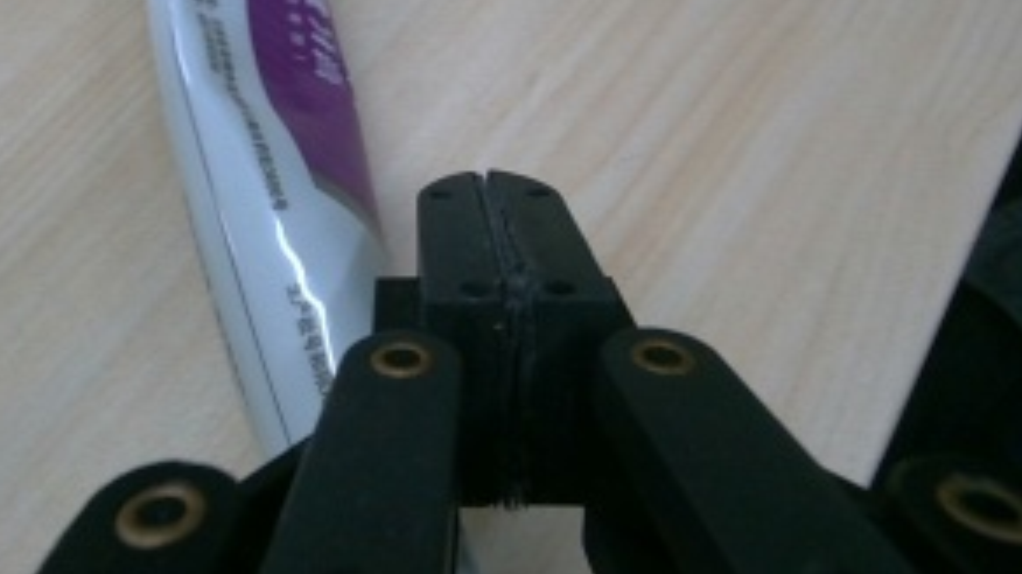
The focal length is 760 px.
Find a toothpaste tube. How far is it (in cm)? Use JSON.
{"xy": [257, 89], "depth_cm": 11.5}
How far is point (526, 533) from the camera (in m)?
0.106
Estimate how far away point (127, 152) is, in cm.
14.2
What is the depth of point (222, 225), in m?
0.108
